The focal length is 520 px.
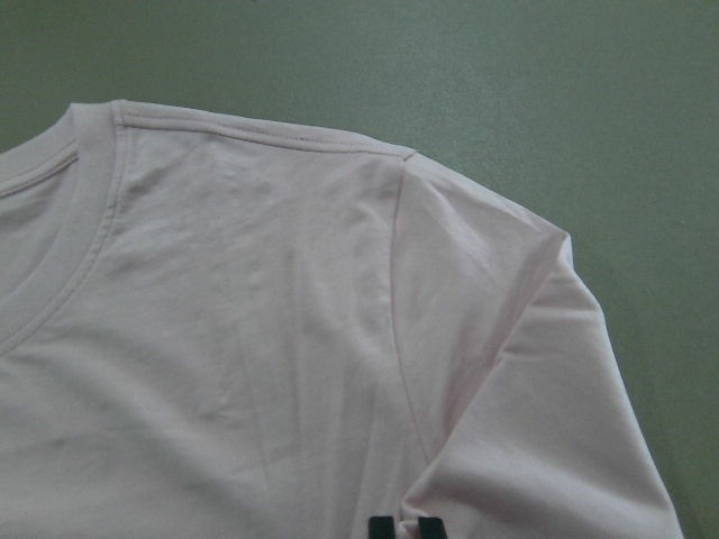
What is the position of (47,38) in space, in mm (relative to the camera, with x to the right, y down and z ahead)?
(-156, -114, 257)

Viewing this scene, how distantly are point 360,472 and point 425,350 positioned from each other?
0.155 feet

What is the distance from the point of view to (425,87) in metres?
0.227

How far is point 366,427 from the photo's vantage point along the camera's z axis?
181 millimetres

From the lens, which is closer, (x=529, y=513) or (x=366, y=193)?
(x=529, y=513)

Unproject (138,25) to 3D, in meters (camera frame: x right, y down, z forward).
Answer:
(-0.109, -0.119, 0.255)

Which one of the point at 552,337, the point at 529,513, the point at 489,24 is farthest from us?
the point at 489,24

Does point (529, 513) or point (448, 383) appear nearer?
point (529, 513)

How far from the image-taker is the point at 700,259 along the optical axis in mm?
191

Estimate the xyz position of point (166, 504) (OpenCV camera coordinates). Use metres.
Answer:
(-0.067, 0.082, 0.179)

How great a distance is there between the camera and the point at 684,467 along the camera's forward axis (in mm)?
169

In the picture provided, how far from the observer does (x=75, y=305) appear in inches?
8.14

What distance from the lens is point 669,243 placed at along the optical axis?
194mm

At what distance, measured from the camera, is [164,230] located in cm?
21.4

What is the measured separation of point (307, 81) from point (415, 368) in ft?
0.448

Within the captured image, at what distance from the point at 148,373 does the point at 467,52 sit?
7.45 inches

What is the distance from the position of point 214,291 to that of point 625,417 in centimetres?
15.3

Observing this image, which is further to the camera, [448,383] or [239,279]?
[239,279]

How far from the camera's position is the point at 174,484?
0.181 metres

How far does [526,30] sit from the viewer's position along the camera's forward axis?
0.231 metres

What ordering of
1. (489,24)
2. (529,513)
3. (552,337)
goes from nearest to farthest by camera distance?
(529,513)
(552,337)
(489,24)

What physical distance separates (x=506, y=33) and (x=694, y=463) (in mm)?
186

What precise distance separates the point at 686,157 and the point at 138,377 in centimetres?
22.8
